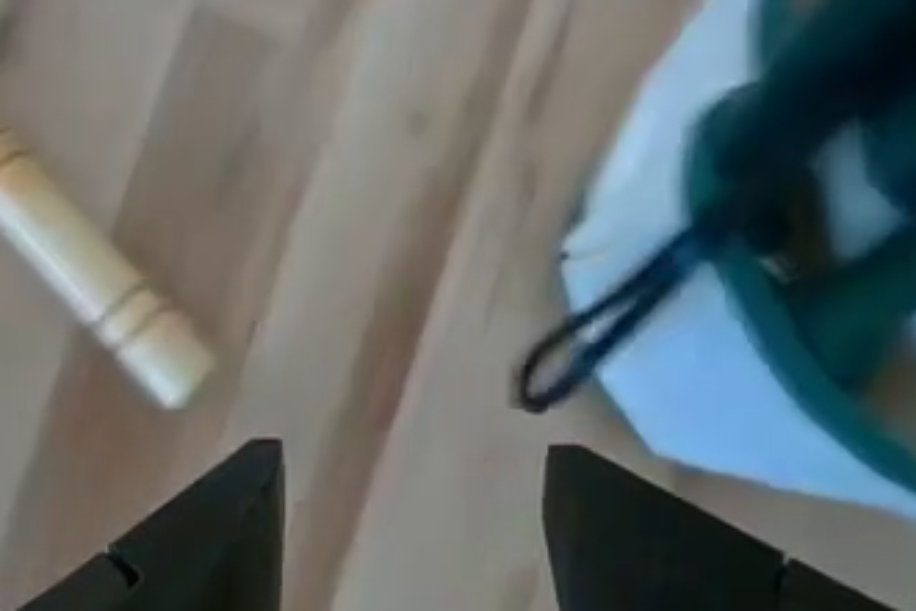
If the bag at pixel (889, 266) were slid straight up to the top edge of the photo, would it still be in the left half? no
Pulling the bag at pixel (889, 266) toward the side edge of the photo it's farthest from: left or right? left
